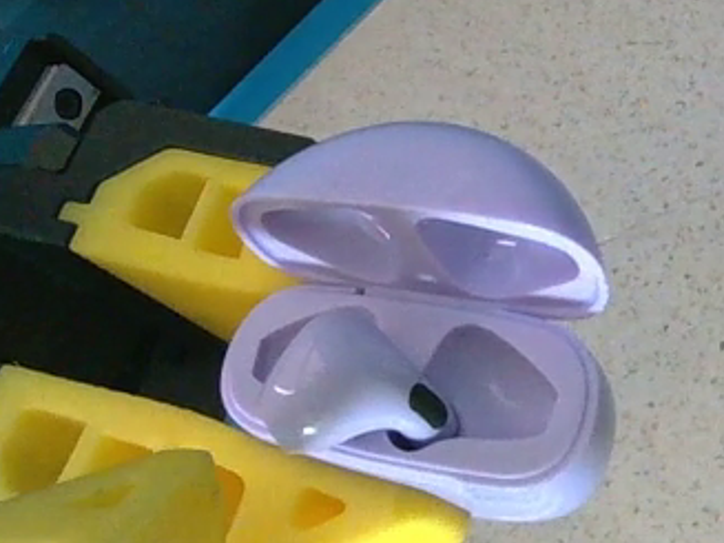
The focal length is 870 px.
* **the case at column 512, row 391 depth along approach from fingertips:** 0.6 inches
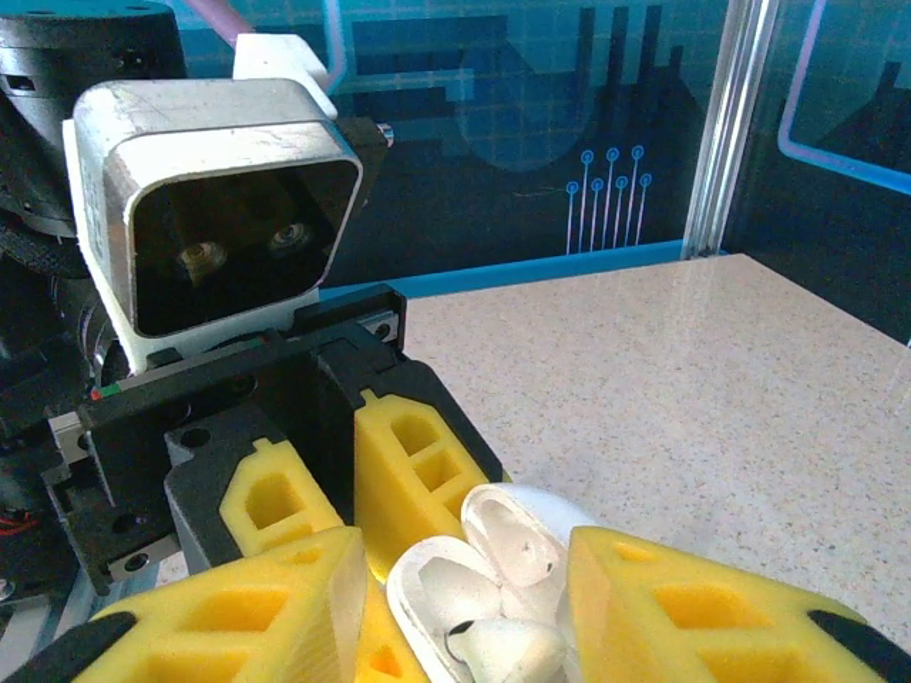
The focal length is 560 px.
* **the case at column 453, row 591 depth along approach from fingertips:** 0.2 inches
